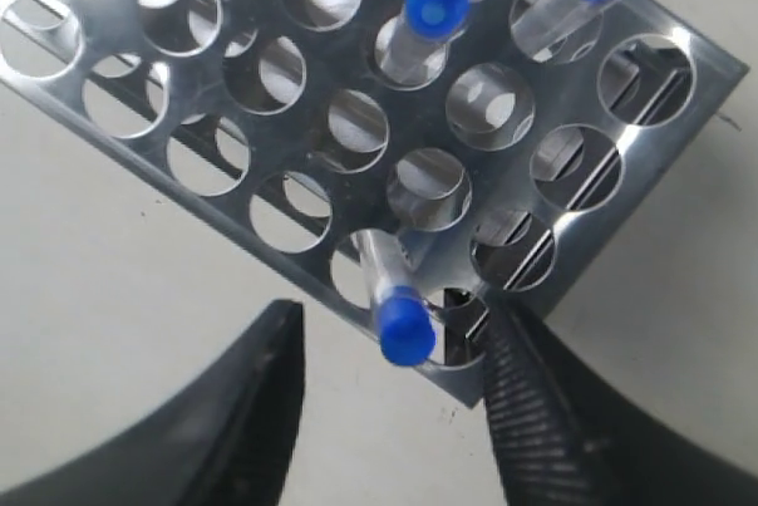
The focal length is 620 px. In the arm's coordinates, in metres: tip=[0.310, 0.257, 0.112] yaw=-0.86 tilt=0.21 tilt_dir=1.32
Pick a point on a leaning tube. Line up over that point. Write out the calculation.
Leaning tube: pixel (392, 281)
Going straight down, the gripper lands at: (399, 334)
Gap right in the image ≈ -0.003 m
Gap up in the image ≈ 0.005 m
Image right, in the arm's axes = (cos(yaw), sin(yaw)) = (cos(-0.86), sin(-0.86)) = (0.652, -0.758)
Image up, in the arm's axes = (-sin(yaw), cos(yaw)) = (0.758, 0.652)
Move = gap right × image right + gap up × image up = -0.003 × (0.652, -0.758) + 0.005 × (0.758, 0.652) = (0.002, 0.006) m
New position = tip + move = (0.310, 0.257) + (0.002, 0.006) = (0.312, 0.263) m
Length of the move = √(0.002² + 0.006²) = 0.006 m
Lined up to begin with (within 0.02 m)? 0.006 < 0.02, so yes
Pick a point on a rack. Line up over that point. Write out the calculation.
Rack: pixel (152, 143)
Going straight down, the gripper lands at: (399, 334)
Gap right in the image ≈ -0.068 m
Gap up in the image ≈ 0.031 m
Image right, in the arm's axes = (cos(yaw), sin(yaw)) = (cos(-0.86), sin(-0.86)) = (0.652, -0.758)
Image up, in the arm's axes = (-sin(yaw), cos(yaw)) = (0.758, 0.652)
Move = gap right × image right + gap up × image up = -0.068 × (0.652, -0.758) + 0.031 × (0.758, 0.652) = (-0.021, 0.072) m
New position = tip + move = (0.310, 0.257) + (-0.021, 0.072) = (0.289, 0.329) m
Length of the move = √((-0.021)² + 0.072²) = 0.075 m
Lined up to begin with (within 0.02 m)? 0.075 ≥ 0.02, so no
